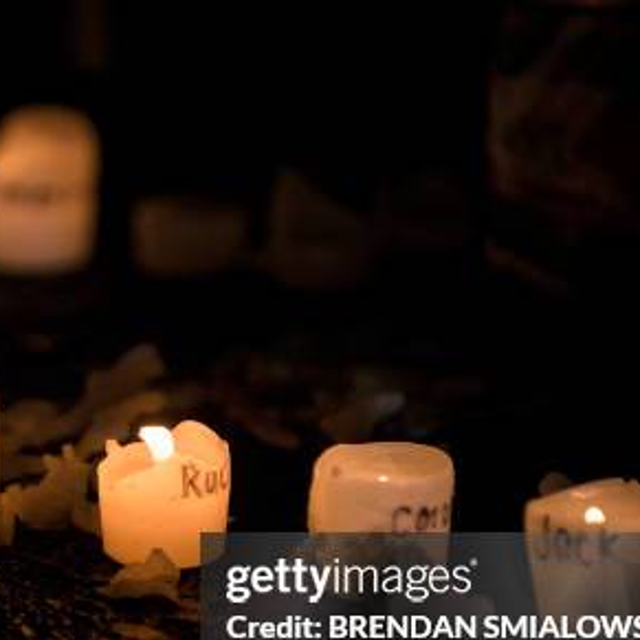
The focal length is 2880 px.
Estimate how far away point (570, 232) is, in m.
0.83
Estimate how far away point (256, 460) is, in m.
0.77
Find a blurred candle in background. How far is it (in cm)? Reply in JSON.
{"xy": [36, 194], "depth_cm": 91.9}
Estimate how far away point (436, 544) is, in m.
0.68
